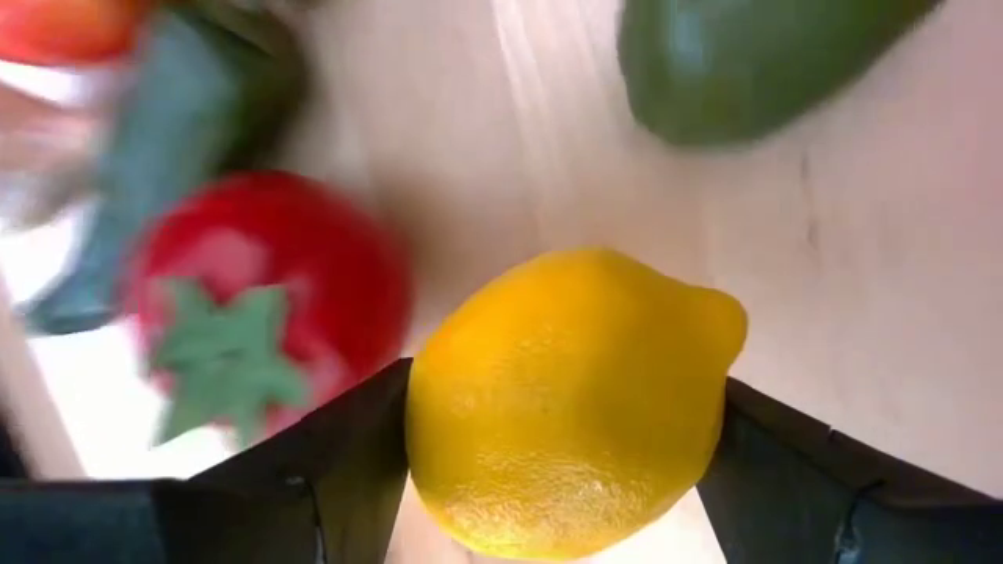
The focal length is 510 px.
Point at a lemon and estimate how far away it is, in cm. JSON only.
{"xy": [566, 394], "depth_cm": 7.6}
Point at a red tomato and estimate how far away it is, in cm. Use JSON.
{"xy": [270, 232], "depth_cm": 11.6}
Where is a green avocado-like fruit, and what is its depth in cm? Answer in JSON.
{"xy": [732, 63], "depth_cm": 9.6}
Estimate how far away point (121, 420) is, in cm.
20.9
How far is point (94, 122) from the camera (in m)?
0.148
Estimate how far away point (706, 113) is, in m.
0.101
